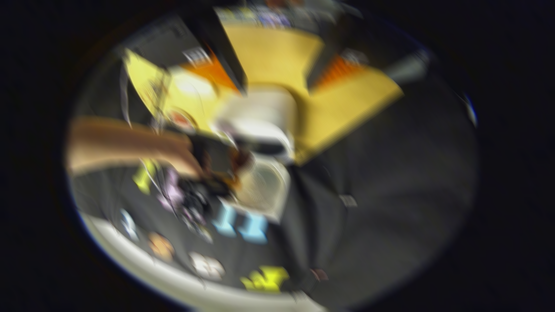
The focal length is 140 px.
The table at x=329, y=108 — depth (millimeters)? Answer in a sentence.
The distance between the lens and the table at x=329, y=108 is 407mm.
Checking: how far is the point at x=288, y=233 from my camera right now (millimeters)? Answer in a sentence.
The point at x=288, y=233 sits 769mm from the camera.
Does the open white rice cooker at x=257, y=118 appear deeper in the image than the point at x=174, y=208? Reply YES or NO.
NO
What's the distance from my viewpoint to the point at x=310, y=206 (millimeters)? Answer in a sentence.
From the look of it, the point at x=310, y=206 is 861mm from the camera.
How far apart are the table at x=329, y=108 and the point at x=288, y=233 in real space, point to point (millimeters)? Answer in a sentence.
The actual distance between the table at x=329, y=108 and the point at x=288, y=233 is close to 855mm.
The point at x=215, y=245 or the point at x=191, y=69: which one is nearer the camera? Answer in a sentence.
Of the point at x=215, y=245 and the point at x=191, y=69, the lower depth value goes to the point at x=191, y=69.
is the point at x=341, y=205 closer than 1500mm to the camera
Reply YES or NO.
YES
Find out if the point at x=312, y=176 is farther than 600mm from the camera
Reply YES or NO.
YES
